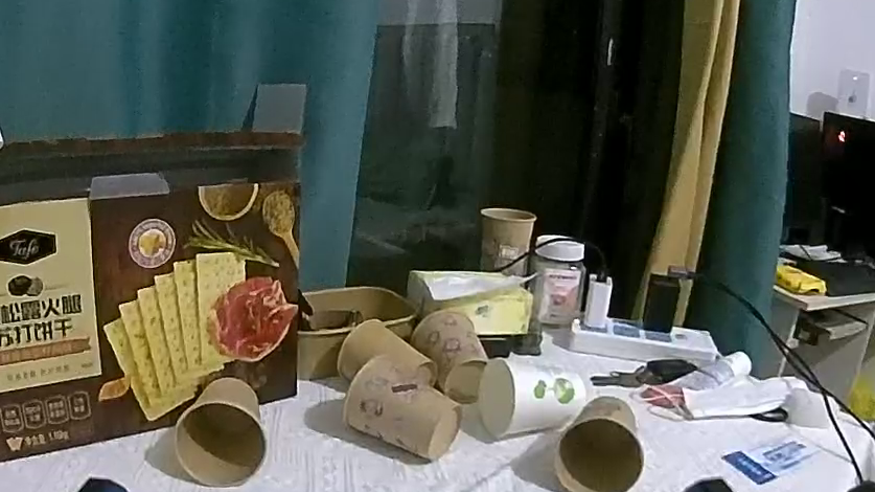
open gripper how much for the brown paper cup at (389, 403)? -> 0.062 metres
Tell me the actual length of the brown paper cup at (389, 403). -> 0.098 metres
